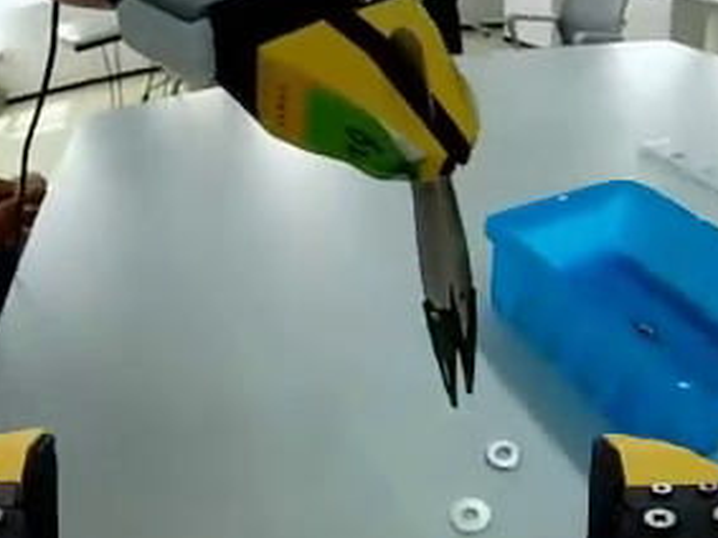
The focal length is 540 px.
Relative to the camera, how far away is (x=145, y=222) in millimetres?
403

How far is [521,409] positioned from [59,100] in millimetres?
4449

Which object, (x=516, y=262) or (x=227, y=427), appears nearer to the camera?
(x=227, y=427)

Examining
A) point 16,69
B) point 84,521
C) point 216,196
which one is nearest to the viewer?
point 84,521

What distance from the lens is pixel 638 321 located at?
274mm

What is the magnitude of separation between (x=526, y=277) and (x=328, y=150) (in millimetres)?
163

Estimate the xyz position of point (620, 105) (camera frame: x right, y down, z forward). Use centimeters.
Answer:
(33.3, -19.6, 59.7)

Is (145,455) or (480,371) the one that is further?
(480,371)

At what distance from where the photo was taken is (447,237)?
0.440ft

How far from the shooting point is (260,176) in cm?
46.7

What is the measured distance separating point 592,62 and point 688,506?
2.850 ft

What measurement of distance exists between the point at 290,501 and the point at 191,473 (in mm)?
46

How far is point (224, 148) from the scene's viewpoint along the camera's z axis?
1.734 ft

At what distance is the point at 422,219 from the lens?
135mm

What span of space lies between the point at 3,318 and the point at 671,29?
322.9cm

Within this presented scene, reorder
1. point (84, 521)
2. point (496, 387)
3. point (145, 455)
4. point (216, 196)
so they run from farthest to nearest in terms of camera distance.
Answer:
point (216, 196), point (496, 387), point (145, 455), point (84, 521)

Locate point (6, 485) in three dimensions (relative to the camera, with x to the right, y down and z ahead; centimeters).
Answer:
(-6.2, 4.1, 7.5)

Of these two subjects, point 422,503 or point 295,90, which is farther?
point 422,503

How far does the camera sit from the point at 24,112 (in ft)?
11.648

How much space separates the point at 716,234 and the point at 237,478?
0.902 ft

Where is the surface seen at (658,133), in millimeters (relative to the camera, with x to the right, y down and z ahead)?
(334, -139, 513)

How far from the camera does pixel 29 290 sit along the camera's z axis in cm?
32.8

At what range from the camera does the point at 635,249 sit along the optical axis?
1.029 feet
